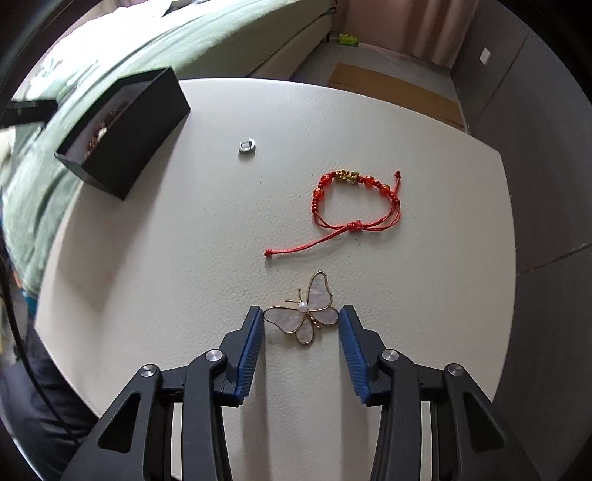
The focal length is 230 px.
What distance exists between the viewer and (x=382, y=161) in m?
0.15

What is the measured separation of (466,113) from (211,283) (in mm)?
1281

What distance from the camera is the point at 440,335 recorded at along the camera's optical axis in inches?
4.52

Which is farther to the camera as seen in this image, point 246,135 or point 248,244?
point 246,135

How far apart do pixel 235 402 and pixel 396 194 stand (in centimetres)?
15.0

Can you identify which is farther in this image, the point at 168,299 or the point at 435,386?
the point at 168,299

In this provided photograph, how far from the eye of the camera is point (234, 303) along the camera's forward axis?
4.97 inches

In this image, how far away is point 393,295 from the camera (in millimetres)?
125

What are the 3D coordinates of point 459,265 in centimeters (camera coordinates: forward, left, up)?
(12.6, -10.7, -0.7)

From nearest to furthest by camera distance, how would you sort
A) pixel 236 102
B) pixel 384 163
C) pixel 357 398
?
pixel 357 398 < pixel 384 163 < pixel 236 102

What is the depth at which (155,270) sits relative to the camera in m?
0.13

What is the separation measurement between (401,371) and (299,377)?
0.06 meters

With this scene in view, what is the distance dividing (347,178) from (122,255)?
0.575 feet

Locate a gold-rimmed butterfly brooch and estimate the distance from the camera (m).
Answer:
(309, 318), 0.123 m

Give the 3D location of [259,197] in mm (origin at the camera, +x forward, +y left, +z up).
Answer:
(146, 26, 37)

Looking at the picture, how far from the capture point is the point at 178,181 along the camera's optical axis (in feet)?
0.50

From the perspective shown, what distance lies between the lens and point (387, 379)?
69 millimetres

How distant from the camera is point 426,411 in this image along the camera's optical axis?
103mm
